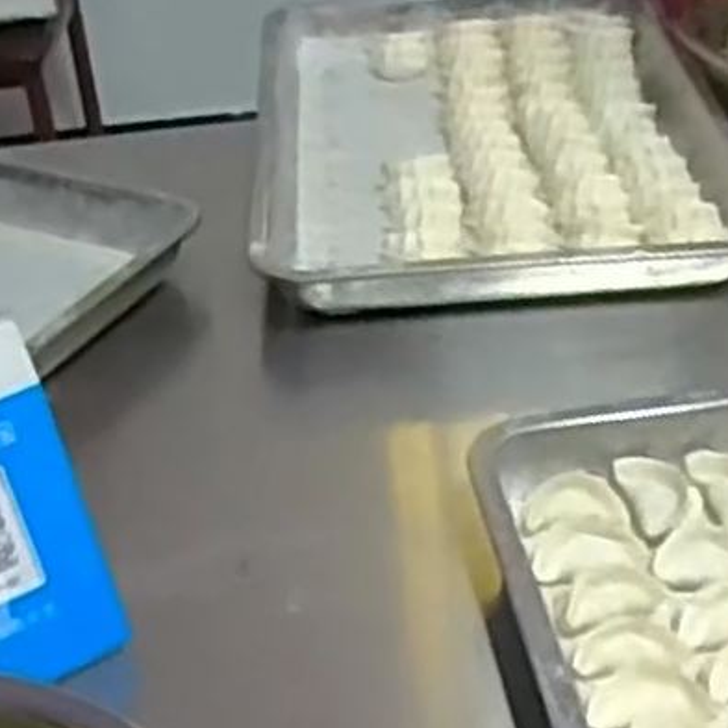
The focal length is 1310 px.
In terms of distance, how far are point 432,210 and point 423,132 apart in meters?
0.191

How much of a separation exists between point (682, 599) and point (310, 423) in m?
0.347

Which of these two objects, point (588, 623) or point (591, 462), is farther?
point (591, 462)

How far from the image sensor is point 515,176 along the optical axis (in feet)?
3.232

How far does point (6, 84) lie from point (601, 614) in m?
1.659

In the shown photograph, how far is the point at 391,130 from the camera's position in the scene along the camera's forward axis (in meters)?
1.126

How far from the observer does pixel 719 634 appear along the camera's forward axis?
0.603m

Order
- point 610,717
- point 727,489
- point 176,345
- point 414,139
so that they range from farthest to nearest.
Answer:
point 414,139
point 176,345
point 727,489
point 610,717

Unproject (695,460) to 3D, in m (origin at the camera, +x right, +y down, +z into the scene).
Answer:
(0.173, 0.051, 0.698)

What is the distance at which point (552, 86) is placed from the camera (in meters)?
1.120

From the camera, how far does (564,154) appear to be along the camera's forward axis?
1.009 metres

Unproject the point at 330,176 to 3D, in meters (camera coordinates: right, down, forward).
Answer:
(-0.027, -0.149, 1.058)

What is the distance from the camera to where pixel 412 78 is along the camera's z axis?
119.9 cm

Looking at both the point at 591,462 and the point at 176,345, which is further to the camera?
the point at 176,345

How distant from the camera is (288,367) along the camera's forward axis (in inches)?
35.74

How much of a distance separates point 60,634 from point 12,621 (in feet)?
0.082

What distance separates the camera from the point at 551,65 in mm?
1161

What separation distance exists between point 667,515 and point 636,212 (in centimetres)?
31.7

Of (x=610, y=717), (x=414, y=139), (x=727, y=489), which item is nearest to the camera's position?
(x=610, y=717)

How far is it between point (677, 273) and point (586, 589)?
1.006 ft

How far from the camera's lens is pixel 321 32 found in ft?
4.112

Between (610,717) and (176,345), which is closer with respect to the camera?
(610,717)

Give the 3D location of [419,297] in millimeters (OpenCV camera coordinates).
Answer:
(35, -43, 858)
